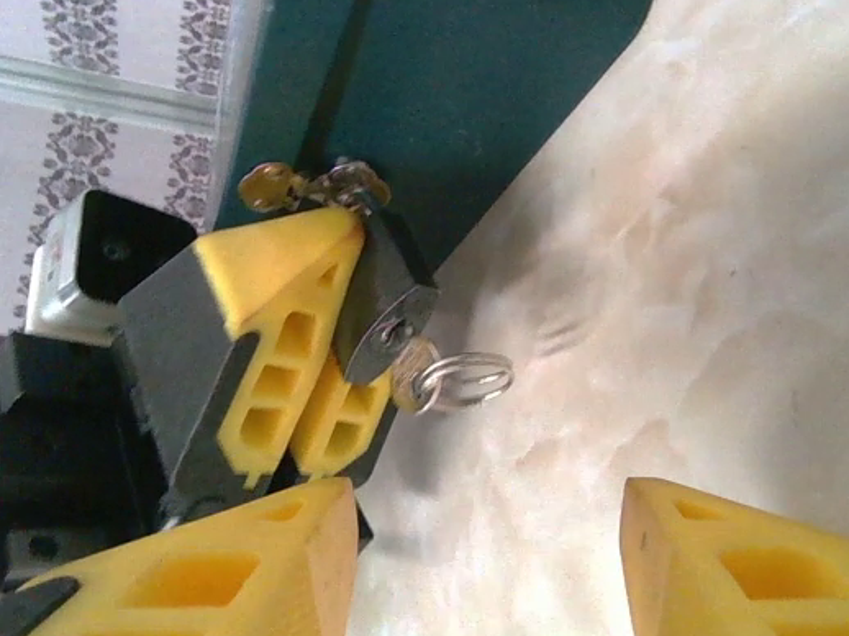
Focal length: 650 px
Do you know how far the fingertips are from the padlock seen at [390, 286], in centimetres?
about 6.3cm

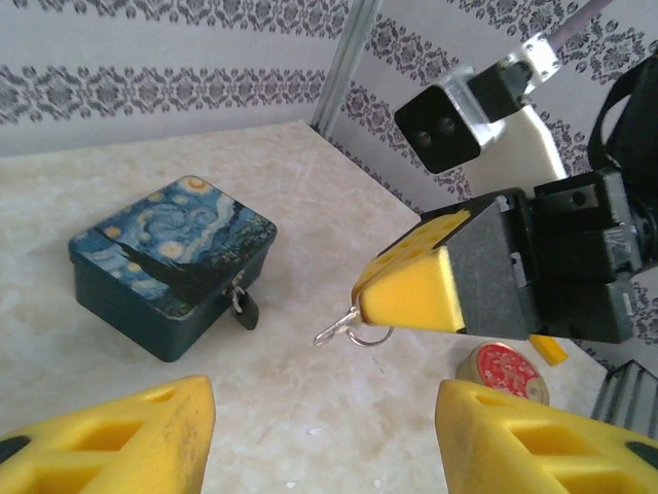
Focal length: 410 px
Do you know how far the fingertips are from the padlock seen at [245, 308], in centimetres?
about 34.1cm

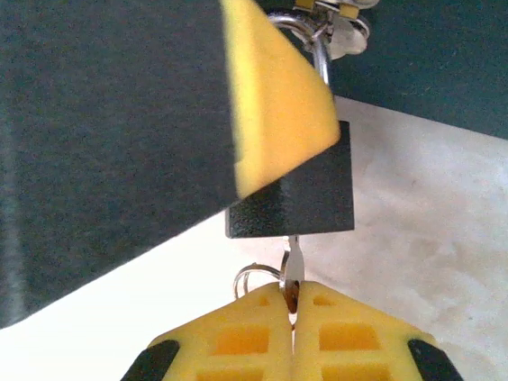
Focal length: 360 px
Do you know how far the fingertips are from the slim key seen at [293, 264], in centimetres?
about 1.1cm

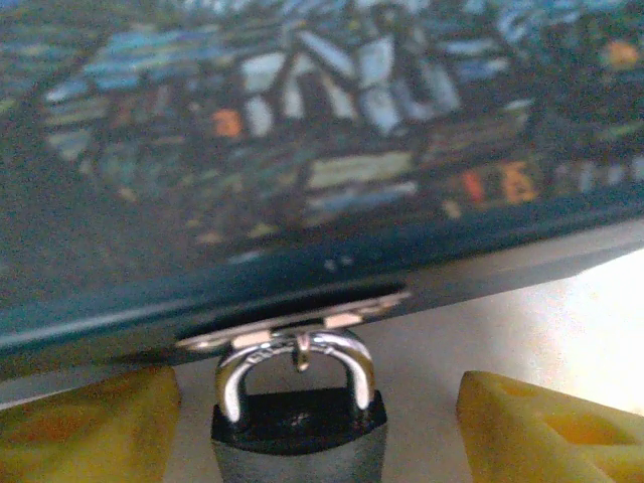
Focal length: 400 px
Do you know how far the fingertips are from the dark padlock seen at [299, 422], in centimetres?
about 2.0cm

